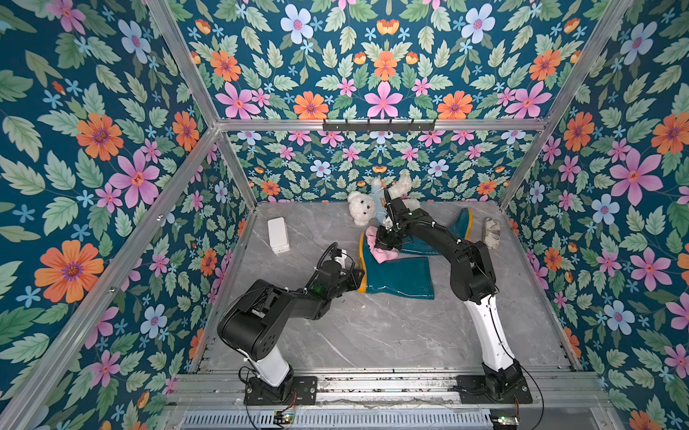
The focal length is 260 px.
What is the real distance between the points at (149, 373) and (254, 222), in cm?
64.0
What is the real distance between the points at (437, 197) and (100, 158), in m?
1.135
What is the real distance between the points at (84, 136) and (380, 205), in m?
0.866
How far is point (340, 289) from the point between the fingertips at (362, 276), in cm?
14.8
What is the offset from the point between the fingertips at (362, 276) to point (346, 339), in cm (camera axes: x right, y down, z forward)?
-4.9, 18.7, -9.2
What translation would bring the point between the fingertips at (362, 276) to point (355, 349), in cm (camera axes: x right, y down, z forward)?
-1.9, 21.1, -10.7
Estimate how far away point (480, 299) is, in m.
0.630
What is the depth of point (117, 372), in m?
0.604
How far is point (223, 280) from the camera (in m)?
1.034
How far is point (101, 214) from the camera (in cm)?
56.7
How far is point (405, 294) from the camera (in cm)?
92.1
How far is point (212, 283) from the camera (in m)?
0.970
